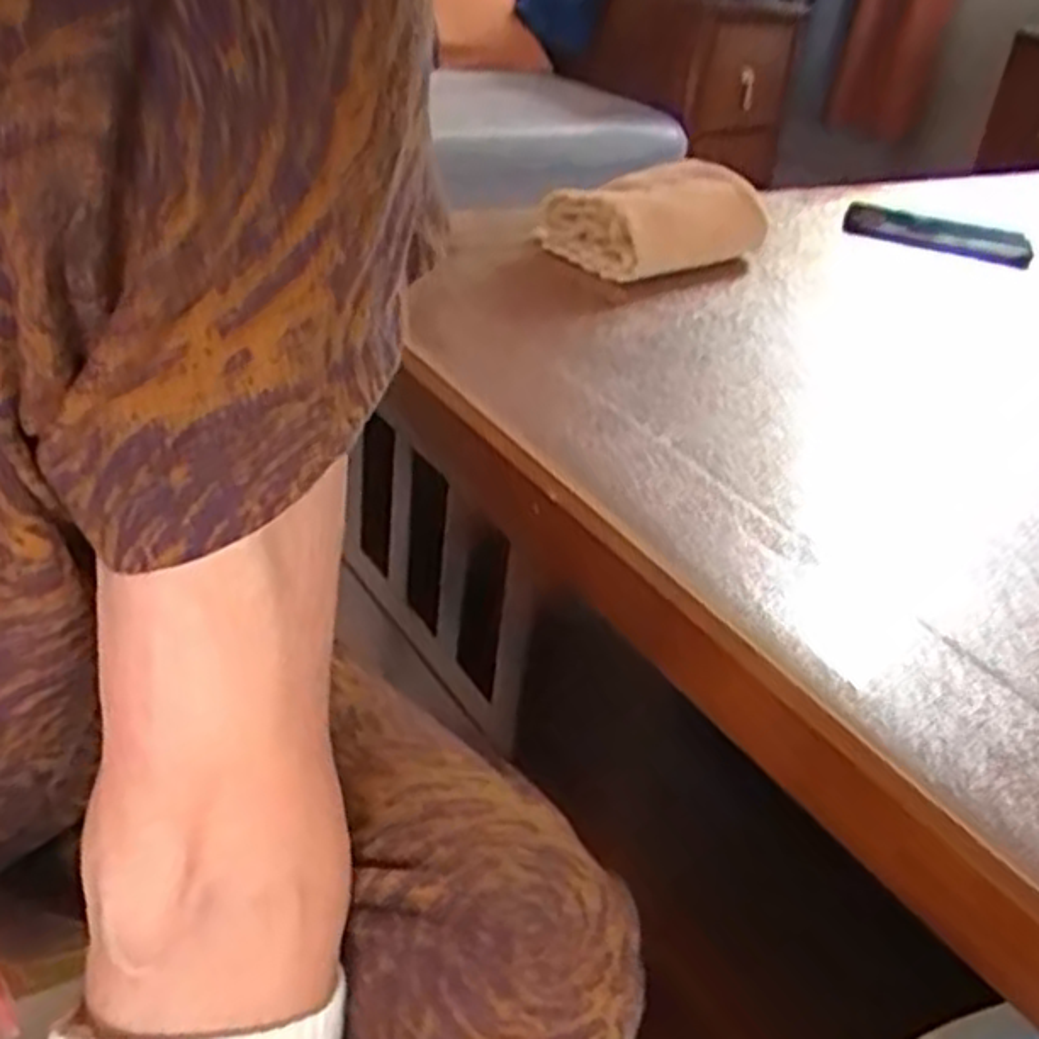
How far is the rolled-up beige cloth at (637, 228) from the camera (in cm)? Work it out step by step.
Edges: (540, 246), (759, 195)
Real span ≈ 15.4 cm
Span in the image = √((759 − 540)² + (246 − 195)²) = 225 px
Focal length ≈ 1060 px
Depth = focal length × real span / span in the image = 1060 × 15.4 / 225 = 72.6 cm
